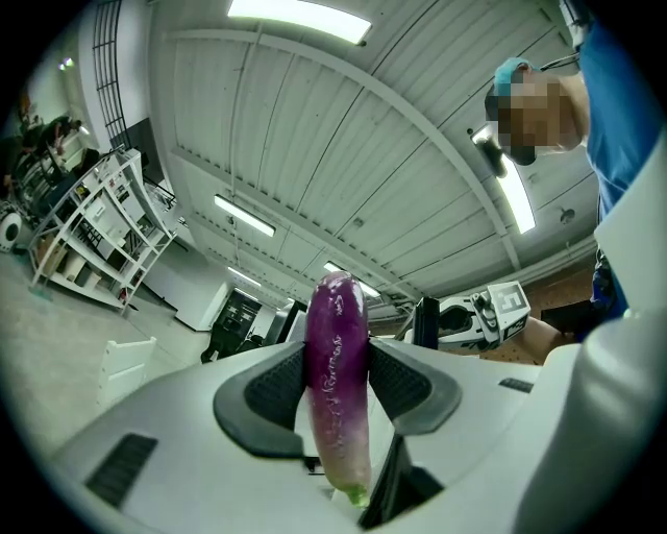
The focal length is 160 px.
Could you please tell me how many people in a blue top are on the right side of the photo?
Just one person.

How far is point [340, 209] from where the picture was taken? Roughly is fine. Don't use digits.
two hundred eleven centimetres

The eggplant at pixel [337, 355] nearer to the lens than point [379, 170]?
yes

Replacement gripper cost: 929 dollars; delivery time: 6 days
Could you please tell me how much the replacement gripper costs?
The replacement gripper costs 929 dollars.

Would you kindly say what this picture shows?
It shows a close wide-angle view of a gripper holding a purple vegetable inside a brightly lit workshop-like room.

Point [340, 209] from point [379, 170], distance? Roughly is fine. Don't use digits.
seventy-six centimetres

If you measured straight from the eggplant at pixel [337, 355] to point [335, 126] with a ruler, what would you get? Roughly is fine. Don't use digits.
one hundred eighty-seven centimetres

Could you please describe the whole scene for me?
A gripper with dark, padded jaws holds a purple eggplant upright in a large indoor workspace with a pale ribbed ceiling and long bright lights. On the right is a person in a blue top whose face is pixelated, and on the left stands a light-coloured metal frame with shelves. The view is curved, as if through a wide-angle lens.

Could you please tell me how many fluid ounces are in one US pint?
There are 16 US fluid ounces in one US pint.

